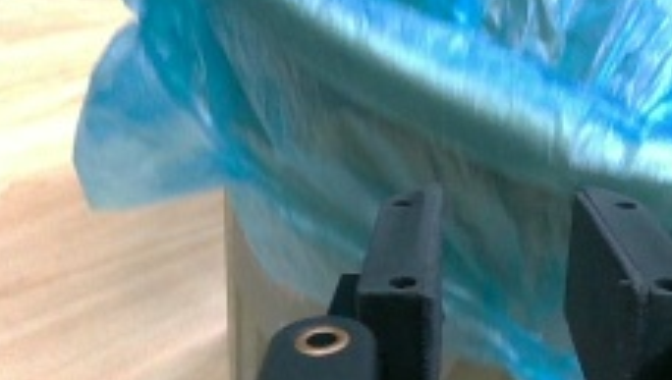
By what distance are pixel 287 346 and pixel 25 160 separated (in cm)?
33.2

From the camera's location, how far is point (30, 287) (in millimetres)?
303

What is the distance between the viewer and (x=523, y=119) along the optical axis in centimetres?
12.4

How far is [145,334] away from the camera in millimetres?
293

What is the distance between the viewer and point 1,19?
46.3 cm

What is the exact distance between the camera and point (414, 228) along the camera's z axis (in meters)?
0.090

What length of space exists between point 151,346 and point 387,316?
0.776 feet

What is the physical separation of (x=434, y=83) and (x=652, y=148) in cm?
4.5

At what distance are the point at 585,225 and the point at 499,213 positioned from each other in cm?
4.5

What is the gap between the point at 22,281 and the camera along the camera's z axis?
0.305m

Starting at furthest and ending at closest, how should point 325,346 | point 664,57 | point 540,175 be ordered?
point 664,57, point 540,175, point 325,346

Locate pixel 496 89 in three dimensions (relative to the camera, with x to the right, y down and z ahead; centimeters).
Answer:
(3.2, -2.0, 12.5)

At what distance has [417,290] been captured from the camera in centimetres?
7.4

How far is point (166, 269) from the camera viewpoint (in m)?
0.323

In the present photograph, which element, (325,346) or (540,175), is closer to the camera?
(325,346)

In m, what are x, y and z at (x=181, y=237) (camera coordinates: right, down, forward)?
(-0.076, 0.024, 0.341)

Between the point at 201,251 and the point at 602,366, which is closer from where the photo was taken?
the point at 602,366
